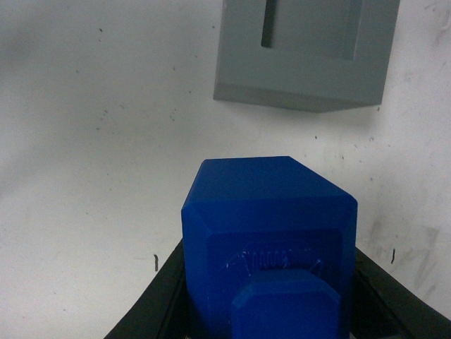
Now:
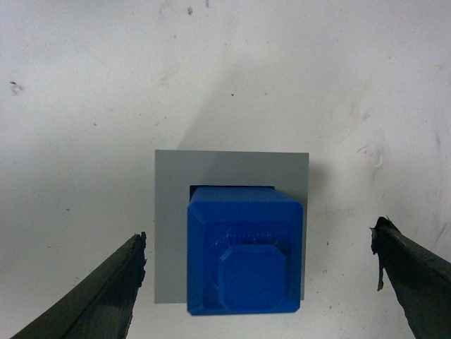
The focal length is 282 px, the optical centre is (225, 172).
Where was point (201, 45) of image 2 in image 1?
out of view
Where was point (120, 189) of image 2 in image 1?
[162, 13]
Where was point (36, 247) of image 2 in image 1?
[63, 70]
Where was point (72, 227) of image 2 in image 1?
[105, 51]
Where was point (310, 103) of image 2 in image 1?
out of view
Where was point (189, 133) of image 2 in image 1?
out of view
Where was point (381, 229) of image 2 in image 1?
on the gripper
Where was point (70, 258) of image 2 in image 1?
[100, 87]
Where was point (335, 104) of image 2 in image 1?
out of view
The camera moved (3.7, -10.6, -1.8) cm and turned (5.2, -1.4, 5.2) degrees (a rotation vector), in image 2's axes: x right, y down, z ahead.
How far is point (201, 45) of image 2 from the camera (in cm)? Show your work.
In image 1: out of view, so can't triangulate
Depth ~ 23.1 cm
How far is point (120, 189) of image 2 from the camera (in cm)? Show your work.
In image 1: (162, 13)
Lens distortion: small
Corrected for the turn = (162, 13) rotated by (-5.2, 1.4, -5.2) degrees = (159, 52)
Parallax in y = 52 - 189 = -137 px
Pixels from centre = 52 - 172 = -120 px
Depth = (focal length * move down - pixels from centre * move ahead) / parallax = (282 * (-10.6) - (-120) * (-1.8)) / (-137) = (-2989.2 - 216) / (-137) = -3205.2 / (-137) = 23.4 cm
